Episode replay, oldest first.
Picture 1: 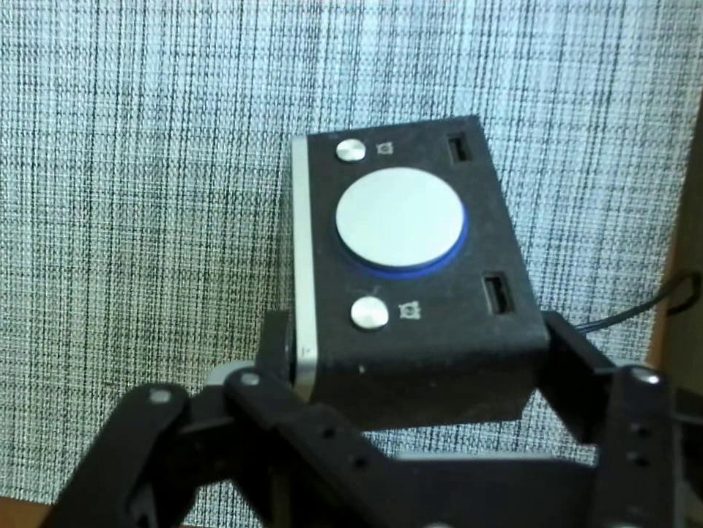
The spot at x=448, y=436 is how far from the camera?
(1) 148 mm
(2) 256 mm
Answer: (2)
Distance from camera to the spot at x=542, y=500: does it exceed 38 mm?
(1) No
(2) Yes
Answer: (2)
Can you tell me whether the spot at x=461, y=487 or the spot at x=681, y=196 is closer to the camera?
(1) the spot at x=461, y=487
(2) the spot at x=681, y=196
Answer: (1)
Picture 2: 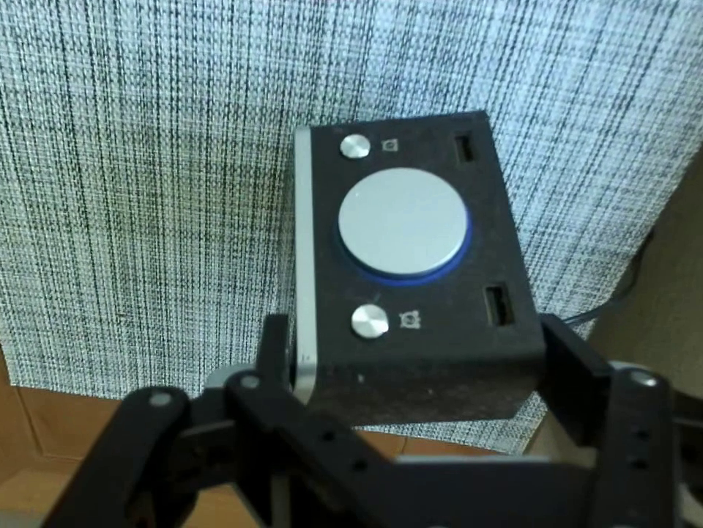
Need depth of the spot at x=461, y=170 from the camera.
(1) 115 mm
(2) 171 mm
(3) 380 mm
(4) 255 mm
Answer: (2)
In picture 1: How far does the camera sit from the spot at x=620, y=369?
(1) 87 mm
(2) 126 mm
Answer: (2)
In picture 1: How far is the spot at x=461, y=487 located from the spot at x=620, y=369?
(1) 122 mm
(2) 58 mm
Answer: (2)
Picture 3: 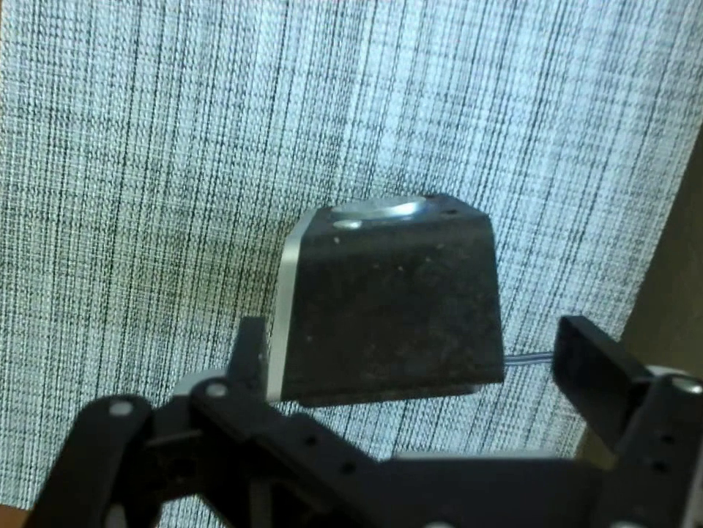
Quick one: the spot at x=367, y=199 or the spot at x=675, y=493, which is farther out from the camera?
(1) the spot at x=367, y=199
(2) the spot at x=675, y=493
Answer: (1)
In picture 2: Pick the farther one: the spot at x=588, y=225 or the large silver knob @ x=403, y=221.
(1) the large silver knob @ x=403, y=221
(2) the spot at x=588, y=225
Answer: (2)
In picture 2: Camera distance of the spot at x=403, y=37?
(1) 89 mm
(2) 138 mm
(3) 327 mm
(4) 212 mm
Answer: (4)
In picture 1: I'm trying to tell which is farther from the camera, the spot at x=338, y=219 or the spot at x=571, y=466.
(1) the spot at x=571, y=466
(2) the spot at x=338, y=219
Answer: (2)
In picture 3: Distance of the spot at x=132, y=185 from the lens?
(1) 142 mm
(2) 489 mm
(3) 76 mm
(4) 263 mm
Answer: (4)
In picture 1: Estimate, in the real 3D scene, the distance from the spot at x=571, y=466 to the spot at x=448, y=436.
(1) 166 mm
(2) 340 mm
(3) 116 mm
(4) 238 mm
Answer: (1)
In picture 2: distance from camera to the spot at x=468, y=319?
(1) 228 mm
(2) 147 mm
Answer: (2)
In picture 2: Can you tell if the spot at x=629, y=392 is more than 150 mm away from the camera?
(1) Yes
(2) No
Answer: (2)
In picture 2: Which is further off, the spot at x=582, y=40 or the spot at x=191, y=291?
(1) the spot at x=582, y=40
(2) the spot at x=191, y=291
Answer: (2)
